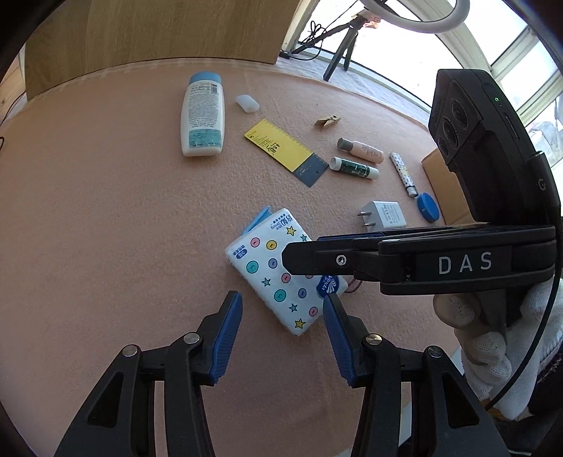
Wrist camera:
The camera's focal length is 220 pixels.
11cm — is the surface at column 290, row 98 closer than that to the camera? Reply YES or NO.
NO.

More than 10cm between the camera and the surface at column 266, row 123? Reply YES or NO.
YES.

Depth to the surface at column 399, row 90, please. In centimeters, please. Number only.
56.6

